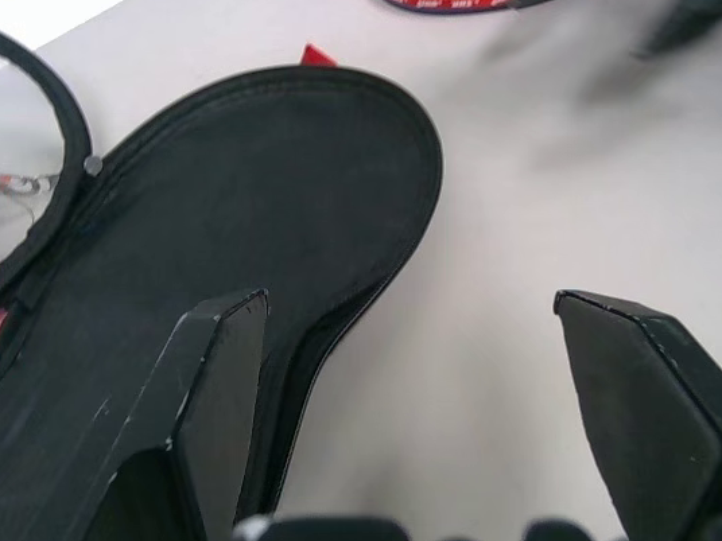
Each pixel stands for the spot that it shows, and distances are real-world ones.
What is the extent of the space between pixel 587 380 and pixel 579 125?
18.4cm

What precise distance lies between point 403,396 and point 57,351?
136mm

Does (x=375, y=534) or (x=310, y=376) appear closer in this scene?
(x=375, y=534)

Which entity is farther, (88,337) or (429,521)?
(88,337)

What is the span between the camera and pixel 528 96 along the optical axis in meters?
0.26

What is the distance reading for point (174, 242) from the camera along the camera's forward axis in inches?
9.14

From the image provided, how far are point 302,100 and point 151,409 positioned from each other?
239 mm

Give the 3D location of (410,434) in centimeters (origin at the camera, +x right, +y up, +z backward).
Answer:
(1.5, -5.1, -16.6)

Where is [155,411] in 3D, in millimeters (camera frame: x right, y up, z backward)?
(-24, -16, -62)

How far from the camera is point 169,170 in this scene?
0.27 metres

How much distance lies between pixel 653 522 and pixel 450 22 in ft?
1.08

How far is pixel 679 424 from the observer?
6.5 cm

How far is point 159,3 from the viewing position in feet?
1.54

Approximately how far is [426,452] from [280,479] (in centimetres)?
4.5

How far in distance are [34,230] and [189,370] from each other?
0.21 metres

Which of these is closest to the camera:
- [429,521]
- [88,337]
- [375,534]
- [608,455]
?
[375,534]

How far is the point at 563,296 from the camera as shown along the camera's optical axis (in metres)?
0.10

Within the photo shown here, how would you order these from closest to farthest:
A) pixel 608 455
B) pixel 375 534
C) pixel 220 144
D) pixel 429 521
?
pixel 375 534, pixel 608 455, pixel 429 521, pixel 220 144

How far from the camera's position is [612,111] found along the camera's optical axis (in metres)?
0.24

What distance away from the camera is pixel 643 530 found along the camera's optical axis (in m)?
0.07

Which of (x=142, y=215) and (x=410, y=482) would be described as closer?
(x=410, y=482)

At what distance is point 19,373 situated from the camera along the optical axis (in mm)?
203

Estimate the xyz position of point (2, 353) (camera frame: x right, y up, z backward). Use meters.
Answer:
(-0.140, -0.033, -0.209)
